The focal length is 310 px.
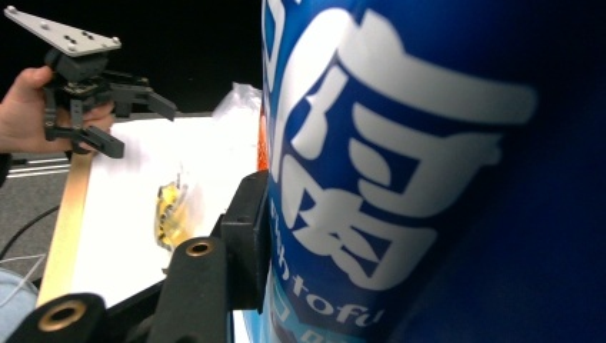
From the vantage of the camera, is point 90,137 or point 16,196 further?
point 16,196

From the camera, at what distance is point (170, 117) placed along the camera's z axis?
408 mm

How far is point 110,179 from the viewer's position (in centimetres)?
41.1

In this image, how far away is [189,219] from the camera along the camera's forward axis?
0.318 metres

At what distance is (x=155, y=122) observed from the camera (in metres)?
0.503

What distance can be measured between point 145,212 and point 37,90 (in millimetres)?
173

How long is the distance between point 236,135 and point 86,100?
6.60 inches

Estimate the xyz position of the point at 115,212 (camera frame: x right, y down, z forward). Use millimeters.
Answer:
(-230, 50, 380)

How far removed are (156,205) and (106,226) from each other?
6.6 centimetres

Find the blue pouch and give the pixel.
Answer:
[399,186]

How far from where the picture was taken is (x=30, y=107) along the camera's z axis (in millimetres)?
339

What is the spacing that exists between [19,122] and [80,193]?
4.05 inches

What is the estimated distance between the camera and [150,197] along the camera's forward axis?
403 millimetres

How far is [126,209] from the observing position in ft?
1.262

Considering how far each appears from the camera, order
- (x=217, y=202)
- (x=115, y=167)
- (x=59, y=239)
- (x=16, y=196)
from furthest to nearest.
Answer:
(x=16, y=196)
(x=115, y=167)
(x=59, y=239)
(x=217, y=202)

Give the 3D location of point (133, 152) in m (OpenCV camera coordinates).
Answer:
(-0.246, -0.028, 0.450)

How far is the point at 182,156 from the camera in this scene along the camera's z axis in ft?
1.509
